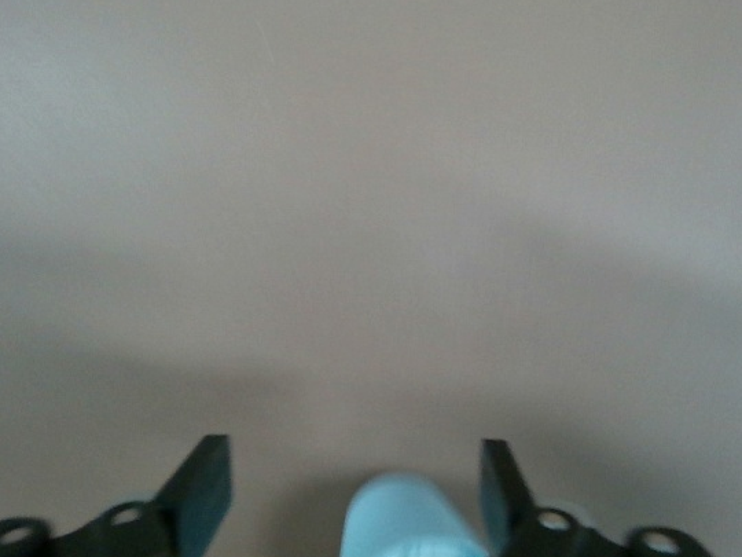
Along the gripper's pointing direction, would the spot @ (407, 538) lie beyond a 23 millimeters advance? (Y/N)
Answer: Y
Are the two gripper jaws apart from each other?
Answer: Yes, there is a gap between the two jaws.
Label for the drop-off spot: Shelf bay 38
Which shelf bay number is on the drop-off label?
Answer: Bay 38
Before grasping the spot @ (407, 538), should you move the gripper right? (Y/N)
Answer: Y
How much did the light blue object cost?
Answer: The photo can't show what it cost, so I can't tell.
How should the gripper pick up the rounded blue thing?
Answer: Center the jaws on either side of it and close them slowly, with only as much force as is needed to hold it.
